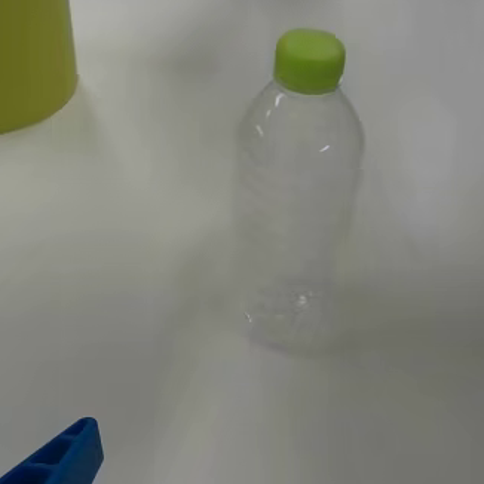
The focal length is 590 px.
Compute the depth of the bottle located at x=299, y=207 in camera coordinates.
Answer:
Around 28.9 centimeters.
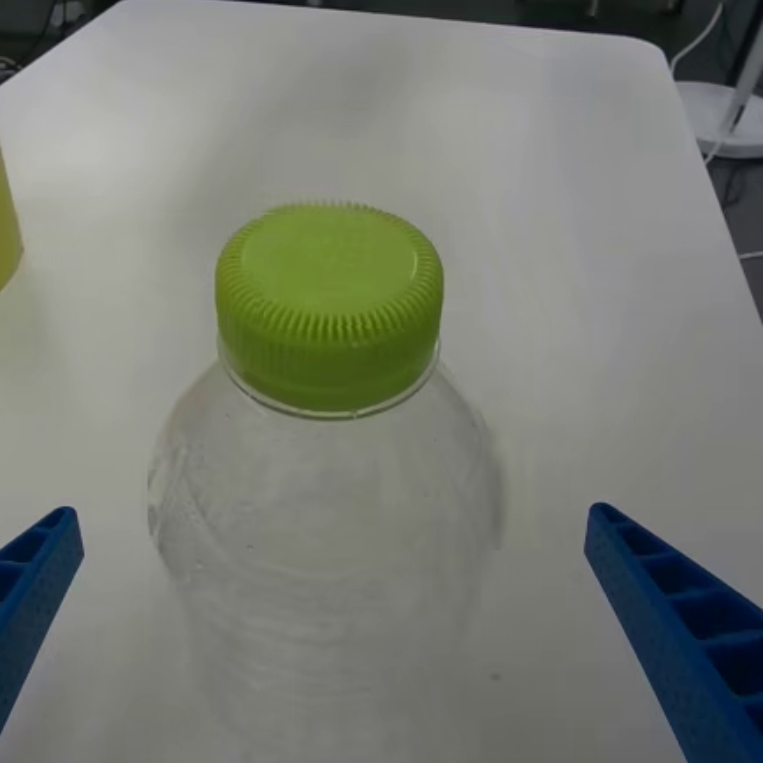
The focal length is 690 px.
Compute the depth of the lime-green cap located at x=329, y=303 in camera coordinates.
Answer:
Around 8.4 centimeters.
